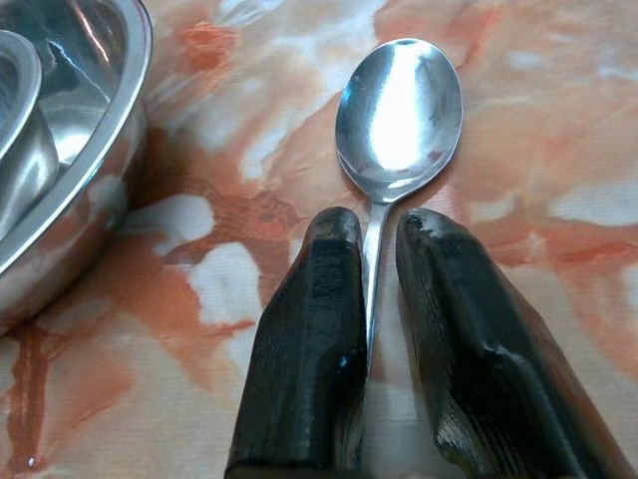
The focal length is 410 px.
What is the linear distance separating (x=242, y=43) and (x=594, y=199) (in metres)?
0.14

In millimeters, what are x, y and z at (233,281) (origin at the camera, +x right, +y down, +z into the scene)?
(-23, 13, 112)

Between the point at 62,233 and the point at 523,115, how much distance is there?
0.429ft

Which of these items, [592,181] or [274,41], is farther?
[274,41]

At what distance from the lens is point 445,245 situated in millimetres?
74

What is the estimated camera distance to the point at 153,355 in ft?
0.35

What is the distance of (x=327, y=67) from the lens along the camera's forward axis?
14.7 centimetres

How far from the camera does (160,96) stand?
0.17 m

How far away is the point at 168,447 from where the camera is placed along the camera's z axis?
93 millimetres

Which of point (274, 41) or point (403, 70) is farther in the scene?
point (274, 41)

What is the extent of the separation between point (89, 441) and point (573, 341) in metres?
0.12

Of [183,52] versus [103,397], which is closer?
[103,397]

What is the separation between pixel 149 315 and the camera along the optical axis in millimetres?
113

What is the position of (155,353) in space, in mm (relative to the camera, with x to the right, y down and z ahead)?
(-43, 32, 107)

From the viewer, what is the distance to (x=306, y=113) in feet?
0.45

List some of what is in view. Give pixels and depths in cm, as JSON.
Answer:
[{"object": "steel spoon", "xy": [398, 105], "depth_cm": 12.4}]

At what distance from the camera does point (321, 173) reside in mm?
124

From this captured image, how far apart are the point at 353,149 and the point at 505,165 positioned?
0.04 metres
